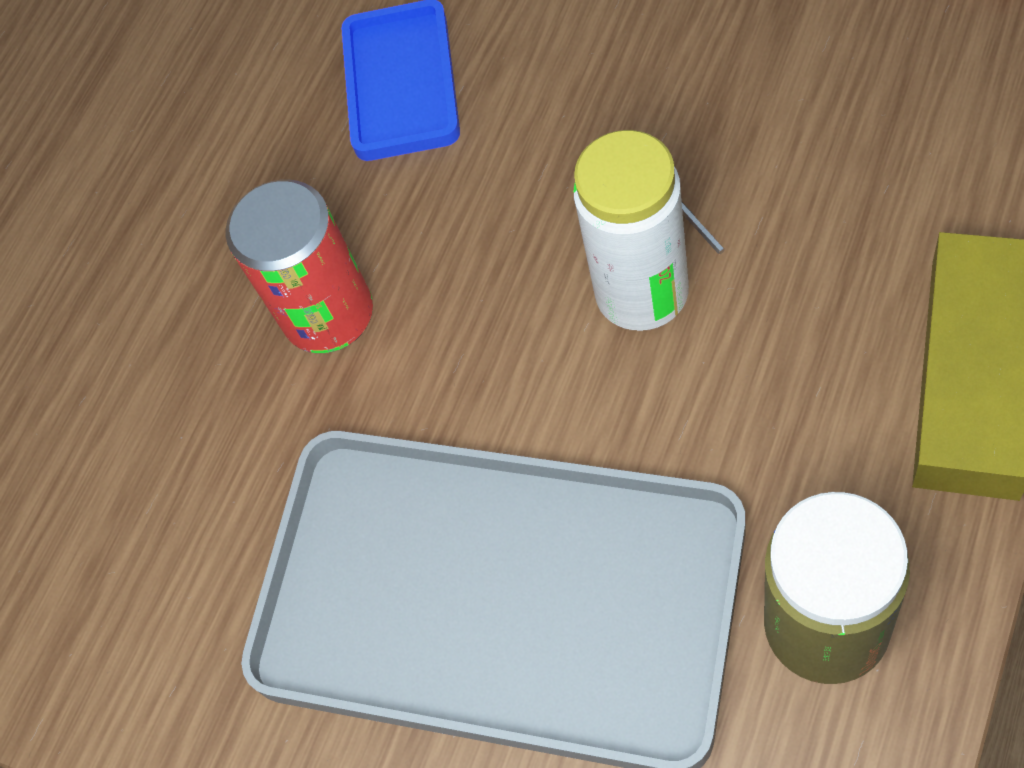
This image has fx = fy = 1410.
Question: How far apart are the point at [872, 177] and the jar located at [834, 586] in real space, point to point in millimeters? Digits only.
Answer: 358

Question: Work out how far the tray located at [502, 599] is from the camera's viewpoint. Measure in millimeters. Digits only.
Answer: 866

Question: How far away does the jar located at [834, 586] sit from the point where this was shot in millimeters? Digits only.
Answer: 706

